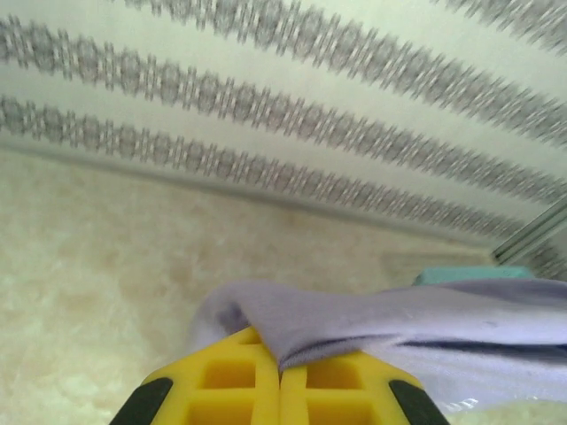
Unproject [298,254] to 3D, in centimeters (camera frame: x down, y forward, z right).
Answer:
(7.5, 67.3, 3.9)

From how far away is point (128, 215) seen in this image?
1.977ft

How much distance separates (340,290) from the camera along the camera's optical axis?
64.9cm

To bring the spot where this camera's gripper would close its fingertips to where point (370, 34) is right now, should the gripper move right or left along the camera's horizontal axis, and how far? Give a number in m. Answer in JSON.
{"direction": "right", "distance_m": 0.136}

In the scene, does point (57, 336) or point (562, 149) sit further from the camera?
point (562, 149)

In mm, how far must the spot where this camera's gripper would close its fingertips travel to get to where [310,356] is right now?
23

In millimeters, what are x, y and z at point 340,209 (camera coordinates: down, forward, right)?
(-14, 776, 140)

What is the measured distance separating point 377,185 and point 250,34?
0.392 meters

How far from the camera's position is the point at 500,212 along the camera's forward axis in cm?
80.7

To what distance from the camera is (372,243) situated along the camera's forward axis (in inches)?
30.07

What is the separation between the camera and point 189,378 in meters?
0.064

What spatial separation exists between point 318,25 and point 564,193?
68.2cm

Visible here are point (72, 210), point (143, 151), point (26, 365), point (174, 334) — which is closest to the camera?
point (26, 365)

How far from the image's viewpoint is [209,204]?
0.682m

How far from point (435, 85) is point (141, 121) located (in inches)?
19.55

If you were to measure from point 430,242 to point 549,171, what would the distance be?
281 mm

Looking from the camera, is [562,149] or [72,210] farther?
[562,149]

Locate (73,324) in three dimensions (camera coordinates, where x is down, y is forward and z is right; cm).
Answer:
(14.6, 46.1, -27.3)

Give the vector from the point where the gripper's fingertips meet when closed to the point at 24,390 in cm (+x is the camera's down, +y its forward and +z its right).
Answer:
(16.9, 30.5, -29.3)

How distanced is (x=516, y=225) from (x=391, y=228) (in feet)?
1.046

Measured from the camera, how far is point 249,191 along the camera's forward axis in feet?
2.373

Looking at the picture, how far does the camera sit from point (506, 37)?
0.518 m

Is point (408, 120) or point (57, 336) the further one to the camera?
point (408, 120)

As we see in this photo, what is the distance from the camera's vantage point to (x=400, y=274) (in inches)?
28.81

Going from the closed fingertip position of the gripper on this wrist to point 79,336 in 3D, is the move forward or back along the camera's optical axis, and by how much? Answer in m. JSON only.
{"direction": "forward", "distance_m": 0.360}

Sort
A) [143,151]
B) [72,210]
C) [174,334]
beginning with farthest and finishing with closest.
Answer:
[143,151], [72,210], [174,334]

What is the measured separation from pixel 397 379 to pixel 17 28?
633mm
